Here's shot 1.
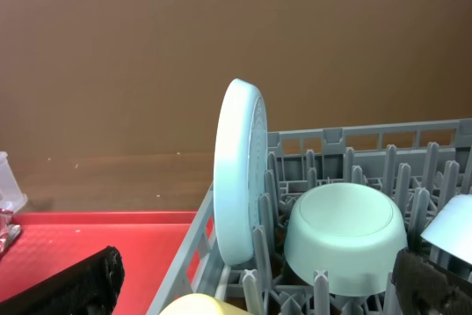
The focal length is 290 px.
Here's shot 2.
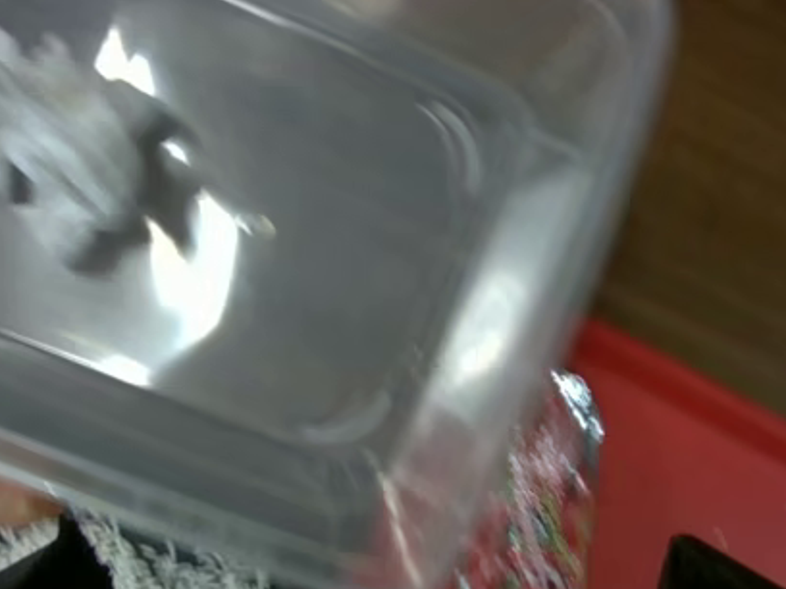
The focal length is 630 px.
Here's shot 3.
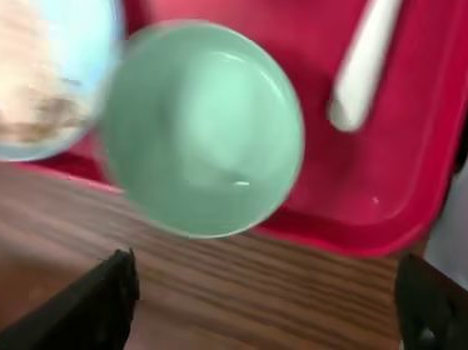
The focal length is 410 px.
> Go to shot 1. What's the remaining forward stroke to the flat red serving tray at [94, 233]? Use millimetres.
It's 267 mm.
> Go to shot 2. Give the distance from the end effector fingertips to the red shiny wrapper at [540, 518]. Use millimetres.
185 mm, roughly.
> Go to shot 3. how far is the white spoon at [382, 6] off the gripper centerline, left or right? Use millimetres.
Just about 65 mm right.
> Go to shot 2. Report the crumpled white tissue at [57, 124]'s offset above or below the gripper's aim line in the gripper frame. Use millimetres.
Approximately 42 mm up.
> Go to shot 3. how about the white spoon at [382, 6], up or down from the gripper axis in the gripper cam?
Up, in the image.
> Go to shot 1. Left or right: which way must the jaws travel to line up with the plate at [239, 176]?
Left, judging by the image.
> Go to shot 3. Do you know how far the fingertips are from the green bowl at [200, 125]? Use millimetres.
180 mm, roughly.
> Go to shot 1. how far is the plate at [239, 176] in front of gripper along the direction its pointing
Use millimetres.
The plate at [239, 176]: 107 mm.
